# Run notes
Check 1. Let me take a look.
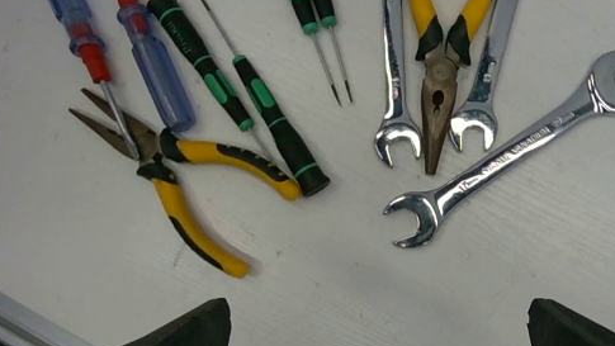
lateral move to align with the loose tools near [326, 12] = 1.2 inches left.
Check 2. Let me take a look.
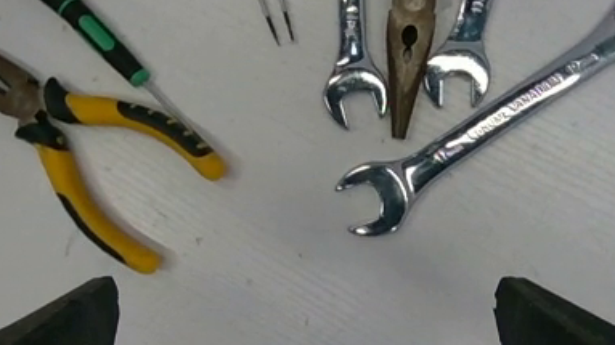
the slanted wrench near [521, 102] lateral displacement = 3.8 inches right.
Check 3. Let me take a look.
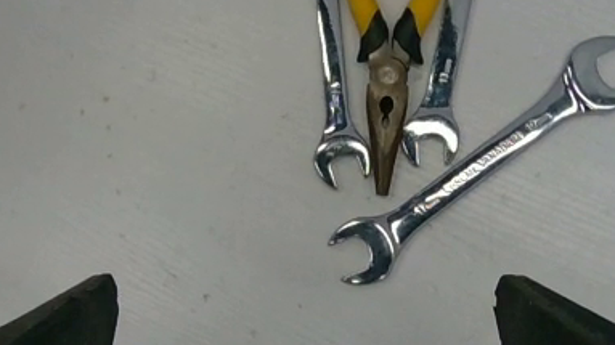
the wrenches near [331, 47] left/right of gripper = Right.
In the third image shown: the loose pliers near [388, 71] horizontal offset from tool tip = 1.6 inches right.
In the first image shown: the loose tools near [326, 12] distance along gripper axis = 8.6 inches.
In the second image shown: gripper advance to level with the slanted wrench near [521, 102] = 5.3 inches.
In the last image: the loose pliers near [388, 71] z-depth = 12.5 inches.
